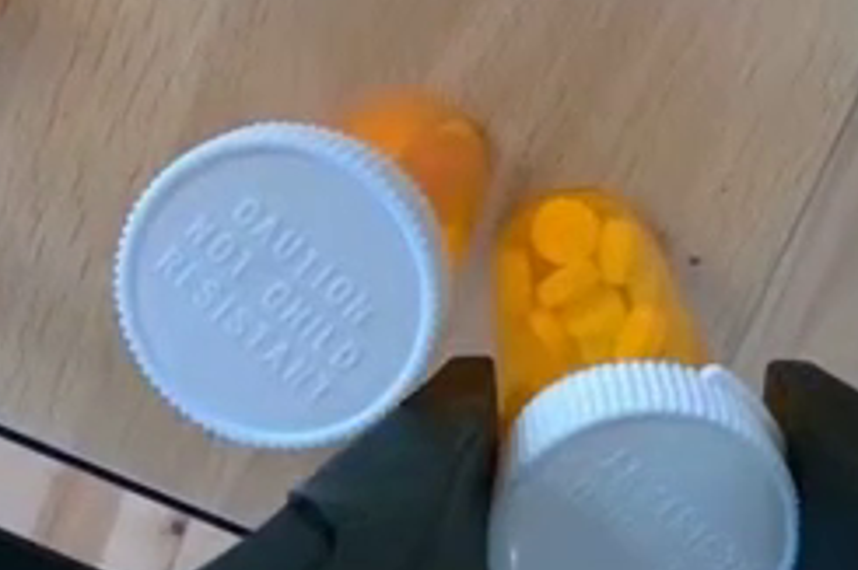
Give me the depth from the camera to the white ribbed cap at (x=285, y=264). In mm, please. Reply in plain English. The z-distance from the camera to the white ribbed cap at (x=285, y=264) is 91 mm.
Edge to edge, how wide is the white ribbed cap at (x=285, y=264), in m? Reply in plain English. Edge to edge, the white ribbed cap at (x=285, y=264) spans 0.027 m.
